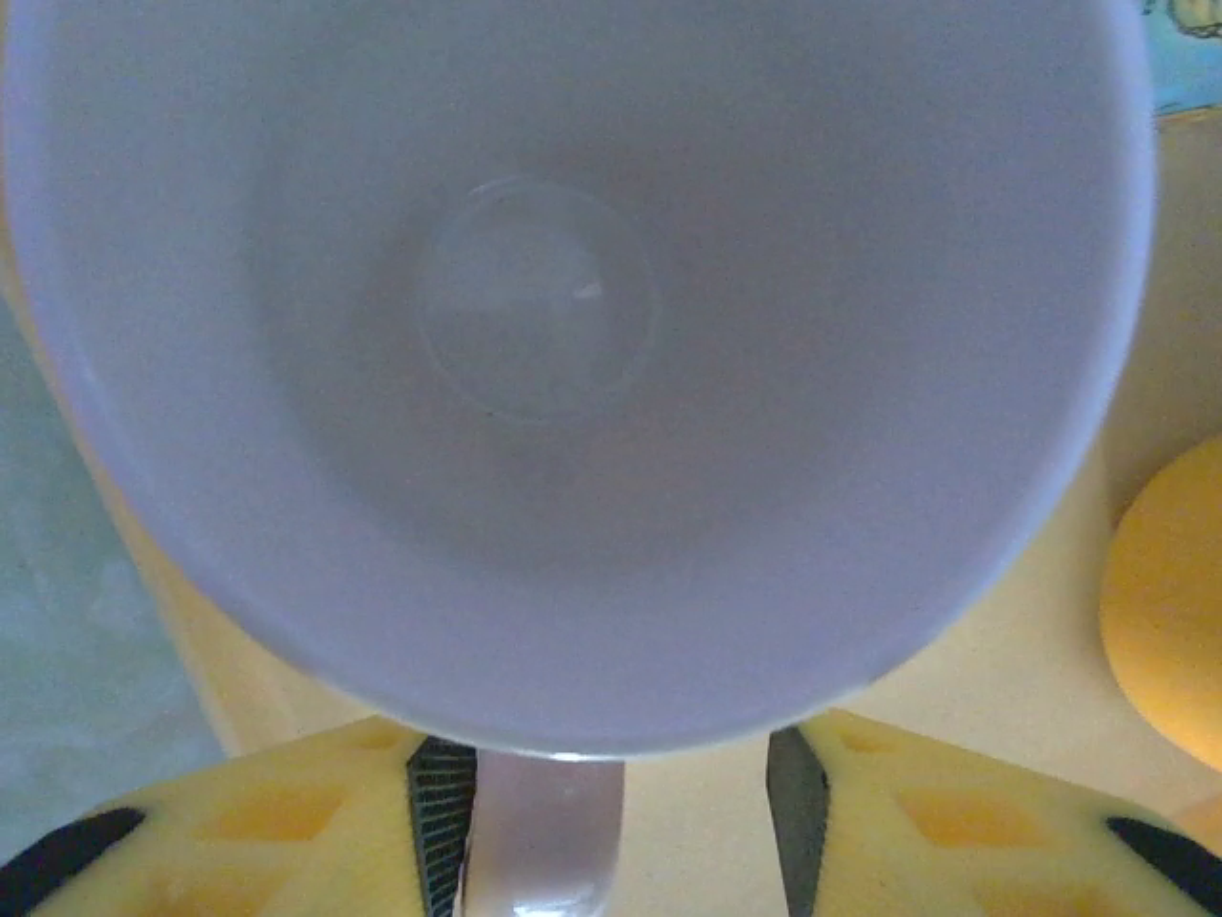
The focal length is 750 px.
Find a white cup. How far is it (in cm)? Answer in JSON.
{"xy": [592, 373], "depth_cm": 14.4}
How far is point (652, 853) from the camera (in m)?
0.170
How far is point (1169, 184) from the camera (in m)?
0.170
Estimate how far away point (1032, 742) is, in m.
0.182
